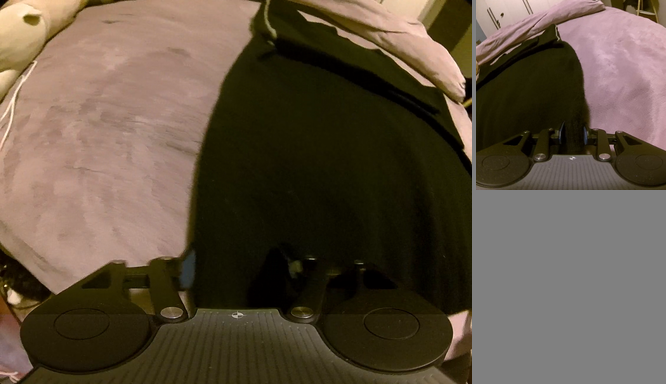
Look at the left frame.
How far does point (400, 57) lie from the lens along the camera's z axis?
0.477 m

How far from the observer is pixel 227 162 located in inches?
6.63

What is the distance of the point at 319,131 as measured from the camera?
0.194 metres

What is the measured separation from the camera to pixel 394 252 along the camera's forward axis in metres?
0.163

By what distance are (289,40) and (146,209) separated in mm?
288

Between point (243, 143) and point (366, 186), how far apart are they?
0.119 metres

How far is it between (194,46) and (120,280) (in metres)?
0.298

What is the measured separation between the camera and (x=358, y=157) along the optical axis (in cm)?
19.2

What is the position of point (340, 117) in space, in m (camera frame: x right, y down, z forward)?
(0.113, -0.084, 0.211)

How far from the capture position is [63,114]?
0.178 meters

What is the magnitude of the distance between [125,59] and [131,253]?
239 millimetres

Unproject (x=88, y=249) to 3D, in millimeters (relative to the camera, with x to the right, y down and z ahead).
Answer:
(-114, 41, 140)

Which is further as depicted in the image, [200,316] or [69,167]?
[69,167]

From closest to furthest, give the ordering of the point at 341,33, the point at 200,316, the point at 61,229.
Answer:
the point at 200,316 < the point at 61,229 < the point at 341,33

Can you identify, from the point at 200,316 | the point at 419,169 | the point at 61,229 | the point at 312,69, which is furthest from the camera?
the point at 312,69

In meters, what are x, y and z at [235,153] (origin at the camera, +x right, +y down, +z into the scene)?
(0.000, -0.033, 0.171)

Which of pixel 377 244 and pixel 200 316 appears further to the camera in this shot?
pixel 377 244

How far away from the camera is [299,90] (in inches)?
8.49

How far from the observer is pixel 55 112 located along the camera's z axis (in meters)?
0.177

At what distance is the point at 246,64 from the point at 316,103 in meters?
0.089

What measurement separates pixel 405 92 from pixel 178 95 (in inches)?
15.87

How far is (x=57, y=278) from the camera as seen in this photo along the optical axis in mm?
129

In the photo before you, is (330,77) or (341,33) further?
(341,33)
